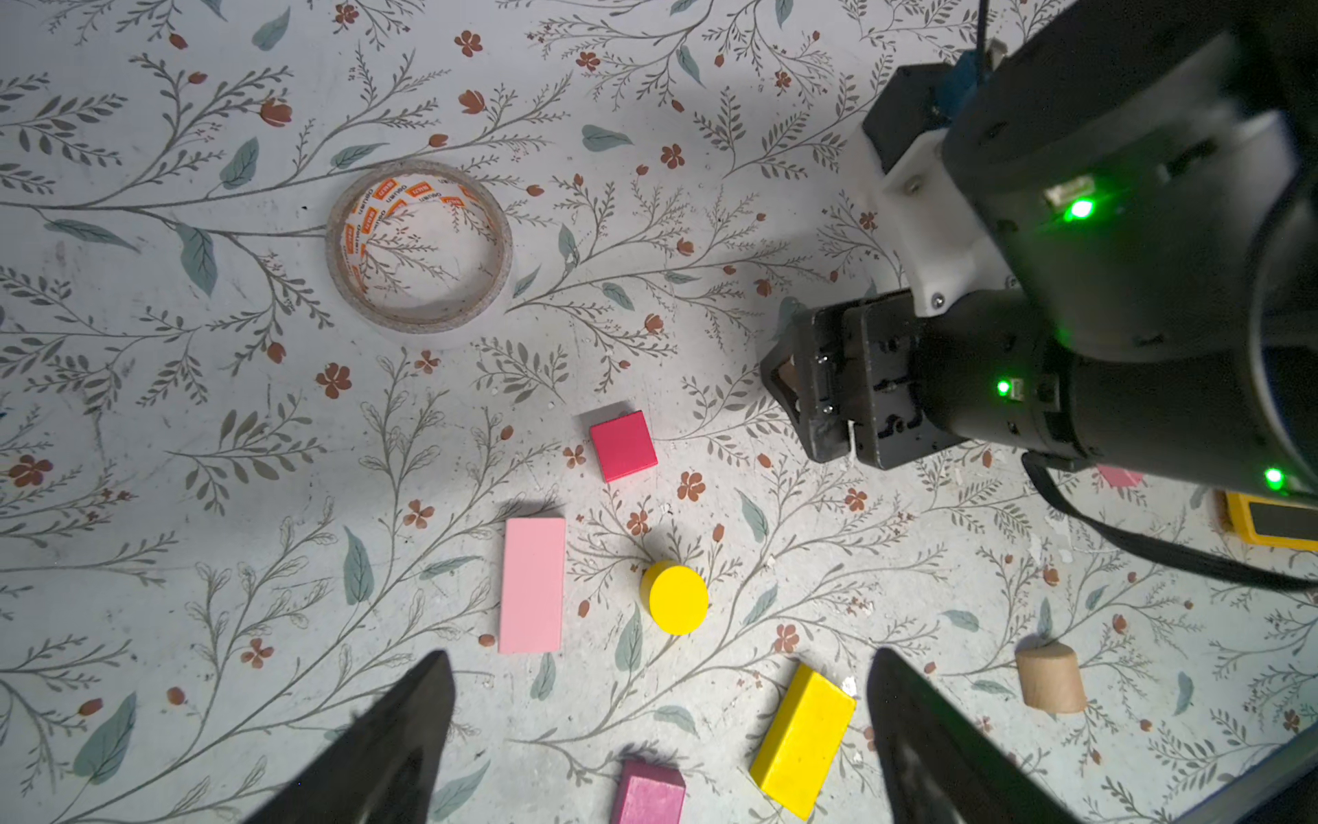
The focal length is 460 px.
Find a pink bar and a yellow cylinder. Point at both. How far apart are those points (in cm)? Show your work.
Pink bar: at (537, 536), depth ≈ 23.3 cm
Yellow cylinder: at (675, 593), depth ≈ 22.6 cm
Difference across the image ≈ 7.3 cm
Depth difference = 23.3 − 22.6 = 0.7 cm
Total distance = √(difference across the image² + depth difference²) = √(7.3² + 0.7²) = 7.3 cm
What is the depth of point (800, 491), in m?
0.280
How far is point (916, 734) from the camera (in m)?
0.077
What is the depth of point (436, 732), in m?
0.088
